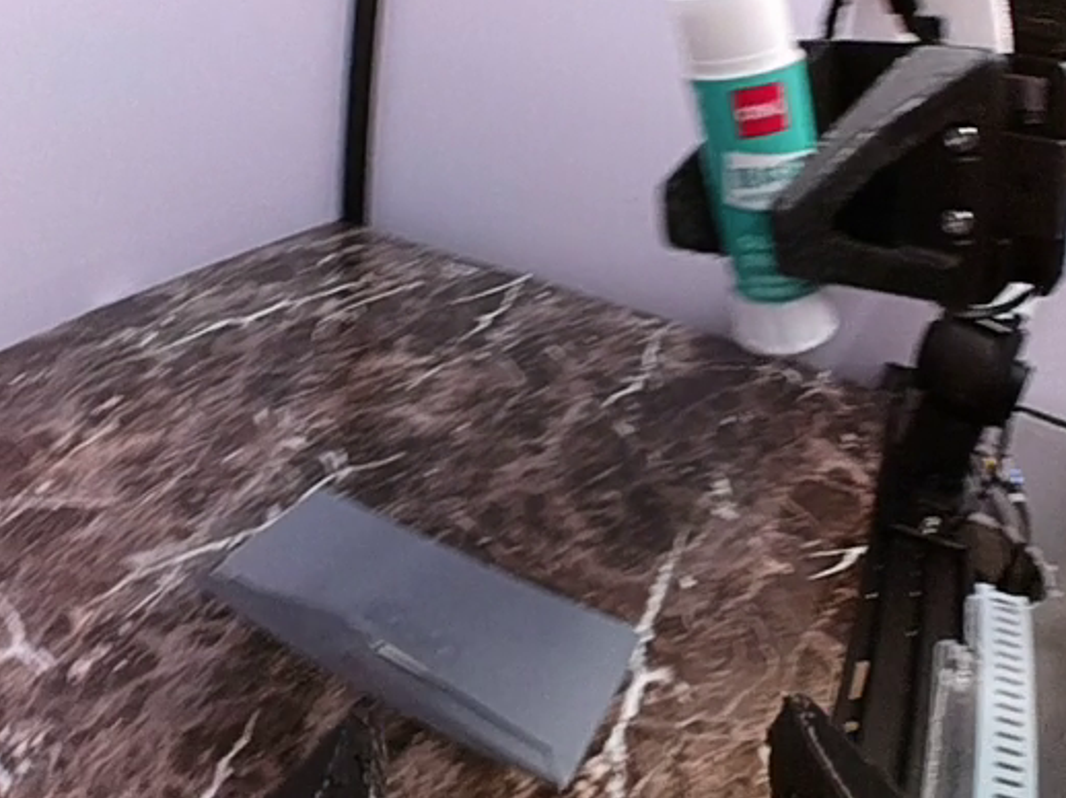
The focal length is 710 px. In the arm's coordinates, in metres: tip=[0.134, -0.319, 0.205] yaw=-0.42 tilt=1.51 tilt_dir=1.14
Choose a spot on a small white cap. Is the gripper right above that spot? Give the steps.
Small white cap: at (799, 325)
Spot straight below the gripper: below the picture
Offset right in the picture: about 0.045 m
Offset up in the picture: about 0.081 m
Picture right, in the arm's axes = (cos(yaw), sin(yaw)) = (cos(-0.42), sin(-0.42)) = (0.913, -0.408)
Picture up, in the arm's axes = (-sin(yaw), cos(yaw)) = (0.408, 0.913)
Move = offset right * picture right + offset up * picture up = 0.045 * (0.913, -0.408) + 0.081 * (0.408, 0.913) = (0.074, 0.056) m
New position = tip + move = (0.134, -0.319) + (0.074, 0.056) = (0.208, -0.263) m
Distance to move = sqrt(0.074^2 + 0.056^2) = 0.093 m
Lined up (within 0.02 m)? 0.093 >= 0.02, so no
